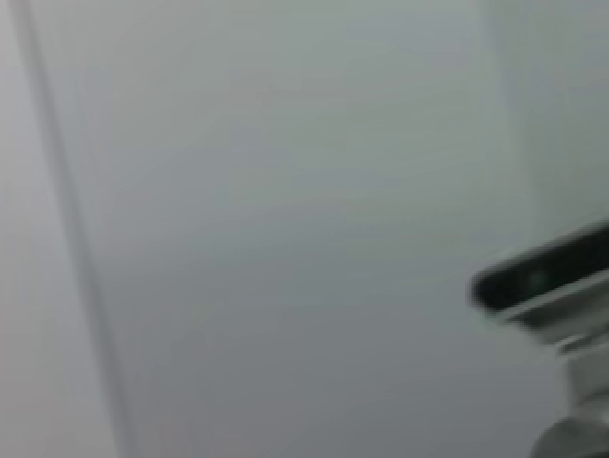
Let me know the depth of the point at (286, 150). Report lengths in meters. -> It's roughly 0.956 meters from the lens.
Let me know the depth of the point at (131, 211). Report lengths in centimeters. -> 98.1 centimeters, roughly.
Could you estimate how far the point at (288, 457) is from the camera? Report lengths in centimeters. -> I'd say 95.3 centimeters.
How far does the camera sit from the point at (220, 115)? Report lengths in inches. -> 38.1 inches or so.
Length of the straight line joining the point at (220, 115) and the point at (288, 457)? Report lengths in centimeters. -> About 29.4 centimeters, straight-line.
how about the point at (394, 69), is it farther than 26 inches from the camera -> yes
